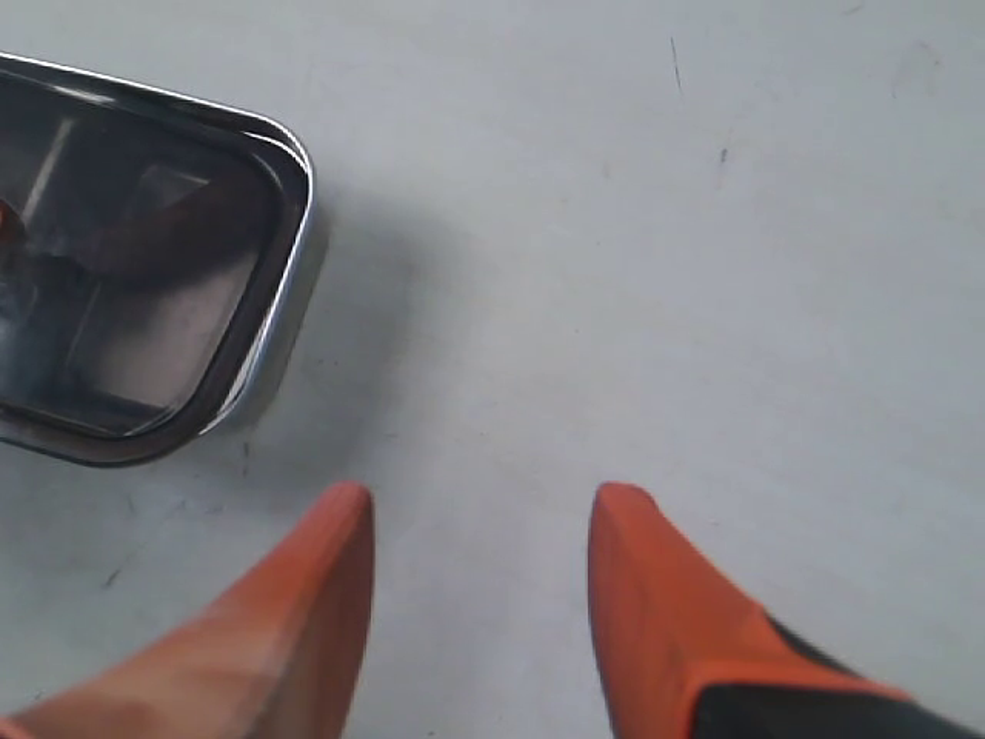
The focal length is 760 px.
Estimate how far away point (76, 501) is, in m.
0.350
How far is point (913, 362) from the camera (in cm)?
34.0
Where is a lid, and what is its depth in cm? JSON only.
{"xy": [93, 431], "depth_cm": 31.5}
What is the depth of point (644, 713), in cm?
8.9
